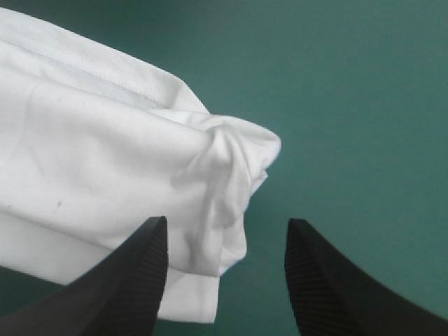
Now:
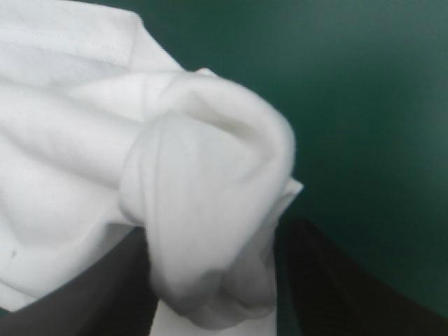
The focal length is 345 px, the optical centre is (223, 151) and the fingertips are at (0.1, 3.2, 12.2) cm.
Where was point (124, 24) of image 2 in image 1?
[163, 78]
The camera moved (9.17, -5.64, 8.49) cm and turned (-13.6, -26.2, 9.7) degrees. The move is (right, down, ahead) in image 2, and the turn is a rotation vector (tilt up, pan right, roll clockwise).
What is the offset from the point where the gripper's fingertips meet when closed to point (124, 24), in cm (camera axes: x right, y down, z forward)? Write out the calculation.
Same point in image 1: (163, 78)
Lens distortion: small
Without the rotation = (163, 78) rotated by (13.6, 26.2, -9.7) degrees = (305, -19)
Shift in x = 305 - 124 = 181 px
Pixels from centre = 305 - 223 = 82 px
Depth = (focal length * move right - pixels from centre * move ahead) / shift = (345 * 9.17 - 82 * 8.49) / 181 = (3163.65 - 696.18) / 181 = 2467.47 / 181 = 13.6 cm
Right of the camera = (x - centre x) * depth / focal length = (124 - 223) * 13.6 / 345 = -3.9 cm
Down from the camera = (y - centre y) * depth / focal length = (24 - 151) * 13.6 / 345 = -5.0 cm
From the fingertips = (right, down, depth) - fingertips = (-3.9, -5.0, 13.6) - (0.1, 3.2, 12.2) = (-4.0, -8.2, 1.4) cm
If I closed now, would that point be between the fingertips? no
